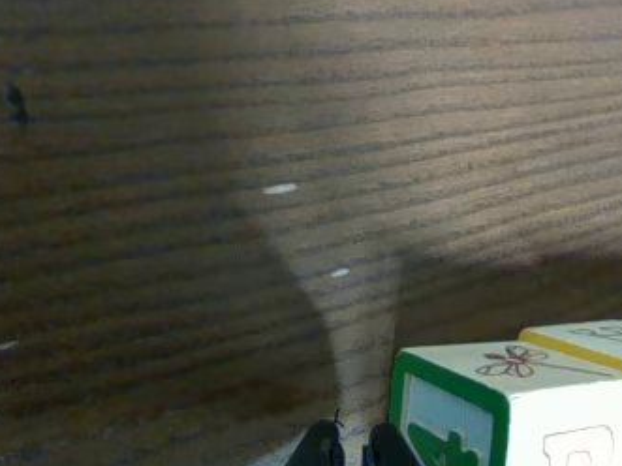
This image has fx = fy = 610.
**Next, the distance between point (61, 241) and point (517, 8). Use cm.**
about 9.3 cm

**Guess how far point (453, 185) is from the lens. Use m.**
about 0.114 m

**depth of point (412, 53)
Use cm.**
about 10.8 cm

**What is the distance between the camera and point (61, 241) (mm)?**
about 86 mm

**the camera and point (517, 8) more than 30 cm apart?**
nope

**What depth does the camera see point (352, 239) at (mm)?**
about 105 mm

